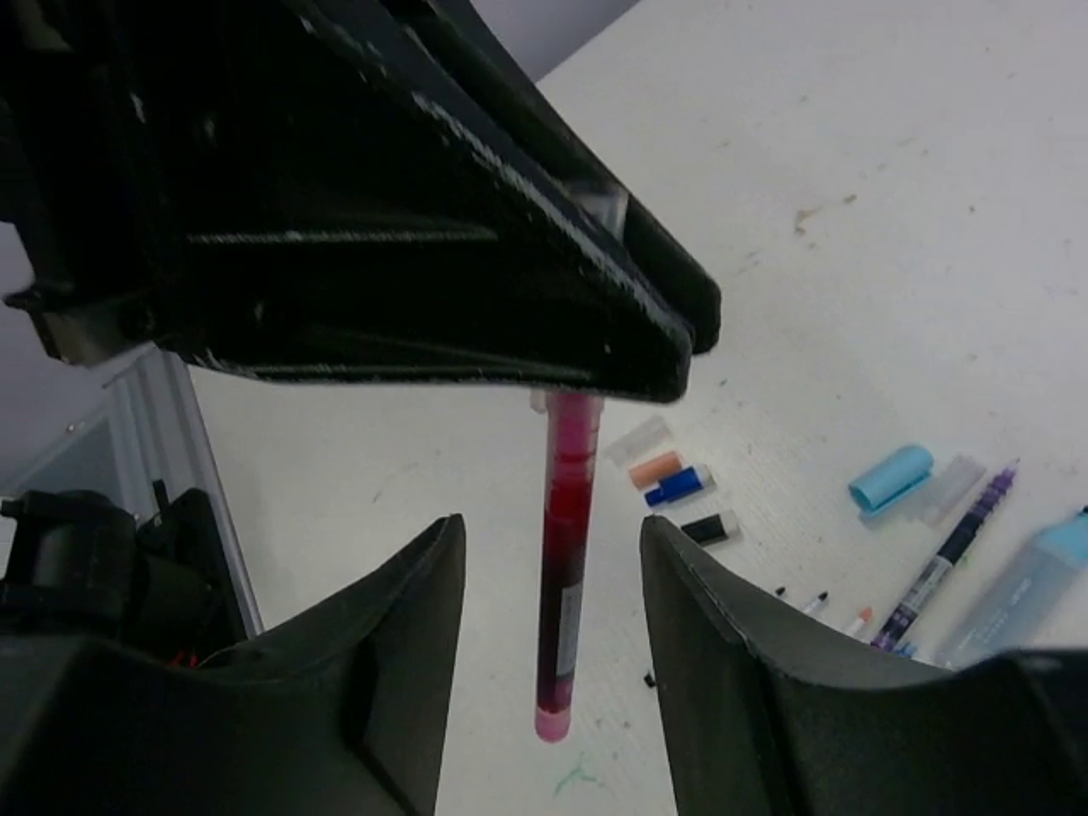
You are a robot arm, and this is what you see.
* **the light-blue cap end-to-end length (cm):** 4.3
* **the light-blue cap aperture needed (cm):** 2.0
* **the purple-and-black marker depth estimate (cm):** 32.1
